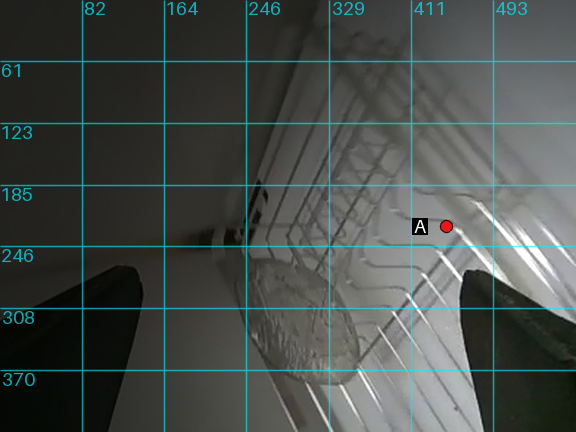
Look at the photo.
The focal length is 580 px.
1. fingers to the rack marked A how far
36.8cm
